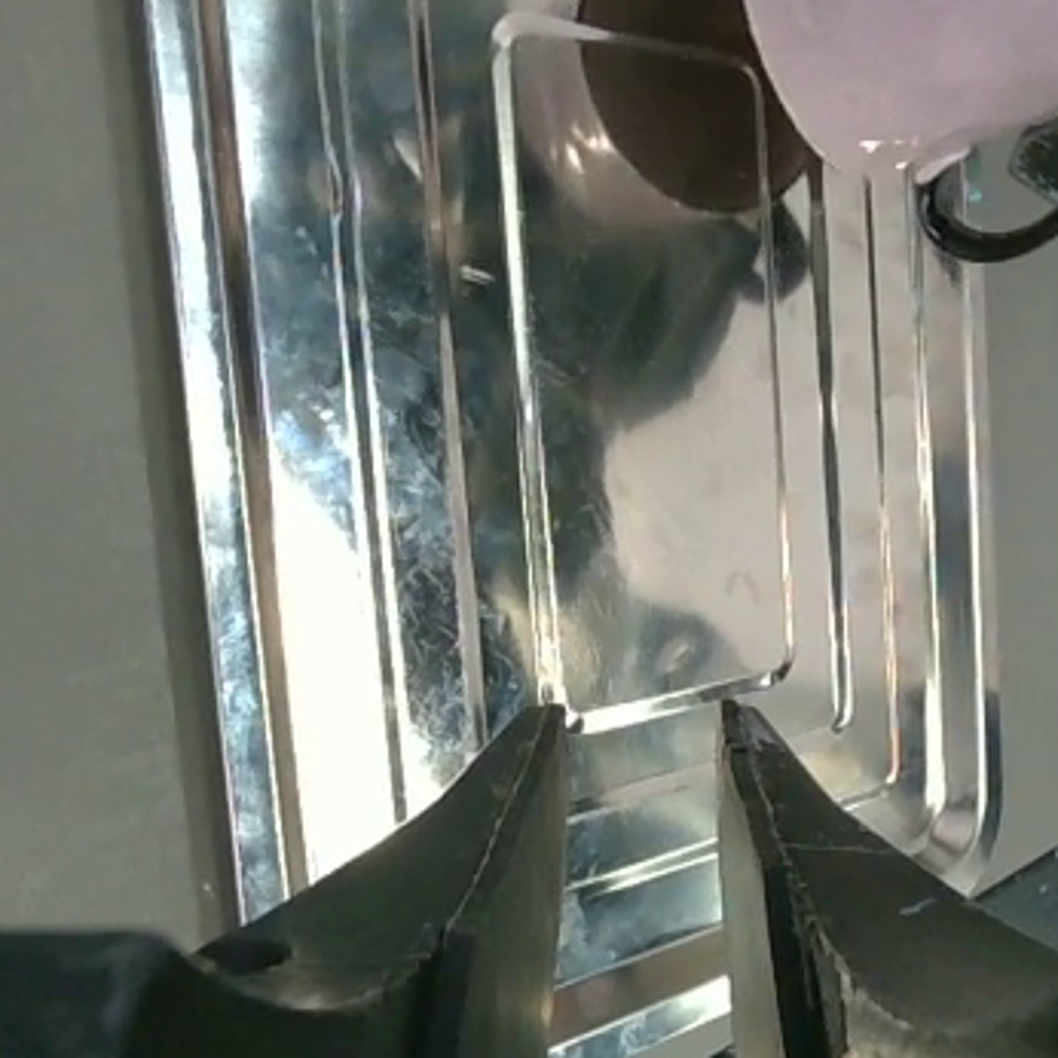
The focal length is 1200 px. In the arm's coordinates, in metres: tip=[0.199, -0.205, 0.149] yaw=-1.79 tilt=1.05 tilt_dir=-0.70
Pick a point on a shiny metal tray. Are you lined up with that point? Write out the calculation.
Shiny metal tray: pixel (548, 435)
Where the gripper would land if lowered straight down: (262, 676)
Gap right in the picture ≈ 0.075 m
Gap up in the picture ≈ 0.056 m
Picture right, in the arm's axes = (cos(yaw), sin(yaw)) = (cos(-1.79), sin(-1.79)) = (-0.217, -0.976)
Picture up, in the arm's axes = (-sin(yaw), cos(yaw)) = (0.976, -0.217)
Move = gap right · picture right + gap up · picture up = 0.075 · (-0.217, -0.976) + 0.056 · (0.976, -0.217) = (0.038, -0.085) m
Target = tip + move = (0.199, -0.205) + (0.038, -0.085) = (0.237, -0.290) m
Distance to move = √(0.038² + (-0.085)²) = 0.093 m
Lined up (within 0.02 m)? 0.093 ≥ 0.02, so no
